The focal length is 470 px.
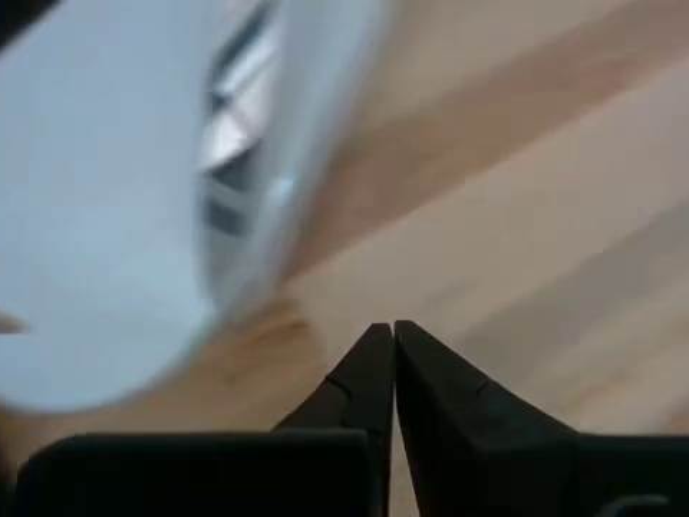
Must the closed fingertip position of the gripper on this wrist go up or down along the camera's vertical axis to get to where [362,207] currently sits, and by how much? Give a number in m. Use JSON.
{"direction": "up", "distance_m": 0.038}

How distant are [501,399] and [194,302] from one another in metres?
0.109

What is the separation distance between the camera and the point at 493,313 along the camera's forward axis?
15.6cm

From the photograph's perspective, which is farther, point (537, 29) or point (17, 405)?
point (537, 29)

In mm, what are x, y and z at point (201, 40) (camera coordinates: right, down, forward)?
(-48, -74, 158)

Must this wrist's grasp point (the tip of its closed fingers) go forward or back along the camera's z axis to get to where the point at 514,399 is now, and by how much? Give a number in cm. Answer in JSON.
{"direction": "back", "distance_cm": 4.2}

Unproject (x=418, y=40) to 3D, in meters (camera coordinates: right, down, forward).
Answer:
(0.027, -0.079, 0.168)

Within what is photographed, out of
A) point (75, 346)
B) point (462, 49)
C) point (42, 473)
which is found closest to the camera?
point (42, 473)

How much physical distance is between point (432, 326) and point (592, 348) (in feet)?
0.180

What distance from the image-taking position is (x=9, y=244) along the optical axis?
0.150 meters

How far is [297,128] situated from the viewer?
0.158 meters

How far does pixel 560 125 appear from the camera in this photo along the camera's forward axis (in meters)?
0.165

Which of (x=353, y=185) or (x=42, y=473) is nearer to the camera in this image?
(x=42, y=473)

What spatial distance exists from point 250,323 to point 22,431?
80 millimetres

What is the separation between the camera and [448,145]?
0.163m

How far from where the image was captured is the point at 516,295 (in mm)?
157

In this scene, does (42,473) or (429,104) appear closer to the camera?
(42,473)

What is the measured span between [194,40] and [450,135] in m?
0.093

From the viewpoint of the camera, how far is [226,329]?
154mm

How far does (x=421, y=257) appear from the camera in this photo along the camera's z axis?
0.518 ft

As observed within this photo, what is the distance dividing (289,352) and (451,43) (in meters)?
0.124

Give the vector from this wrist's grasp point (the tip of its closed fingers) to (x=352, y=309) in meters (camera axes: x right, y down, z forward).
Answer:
(-0.009, -0.003, 0.046)

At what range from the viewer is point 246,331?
154 millimetres

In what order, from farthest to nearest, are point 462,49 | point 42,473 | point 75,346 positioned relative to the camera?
point 462,49 > point 75,346 > point 42,473

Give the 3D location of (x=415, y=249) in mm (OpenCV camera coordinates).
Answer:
(24, -3, 158)

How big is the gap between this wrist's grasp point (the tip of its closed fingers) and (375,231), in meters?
0.058

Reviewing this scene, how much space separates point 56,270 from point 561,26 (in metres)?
0.196
